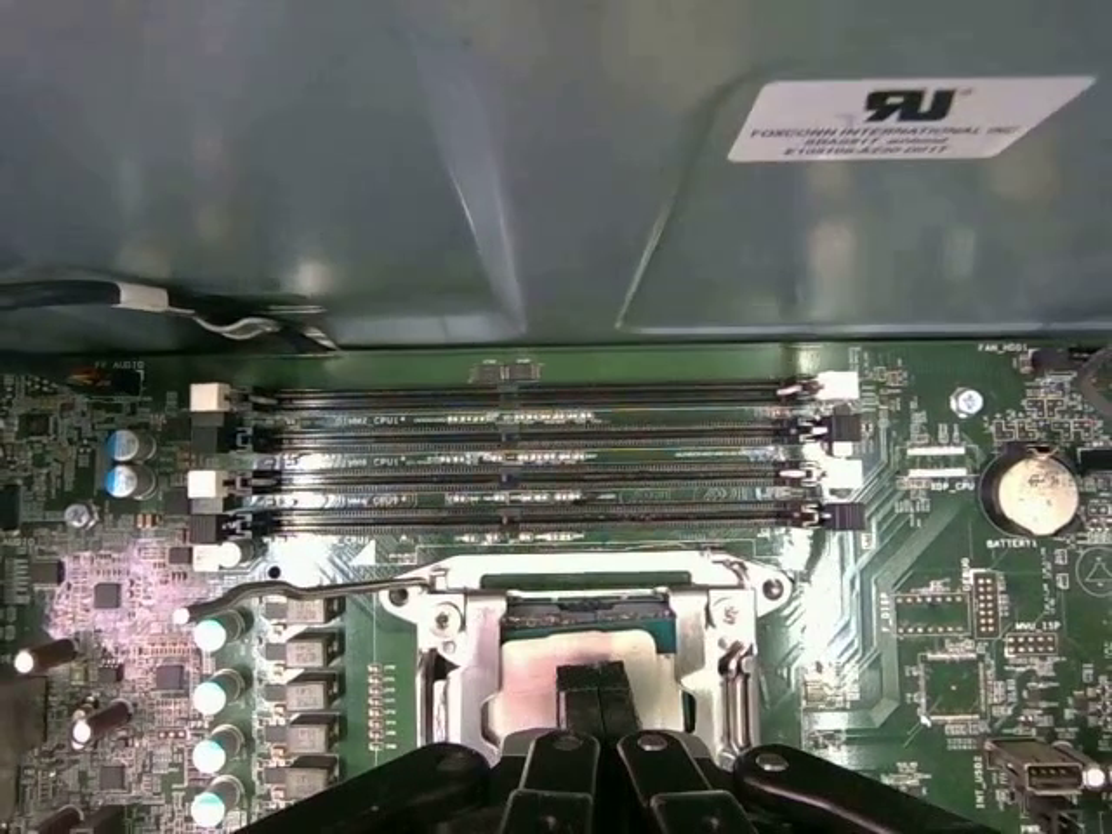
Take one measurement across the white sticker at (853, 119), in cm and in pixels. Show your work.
True size ~ 3.0 cm
Endpoints: (747, 121), (1046, 117)
Size in the image = sqrt((1046 - 747)**2 + (121 - 117)**2) = 299 px
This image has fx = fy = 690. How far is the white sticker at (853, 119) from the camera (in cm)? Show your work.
Distance = focal length * true size / size in the image = 690 * 3.0 / 299 = 6.9 cm
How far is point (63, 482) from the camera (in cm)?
17.6
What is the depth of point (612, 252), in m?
0.111
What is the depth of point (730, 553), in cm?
17.3
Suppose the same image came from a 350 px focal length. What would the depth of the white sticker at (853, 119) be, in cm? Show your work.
Distance = focal length * true size / size in the image = 350 * 3.0 / 299 = 3.5 cm
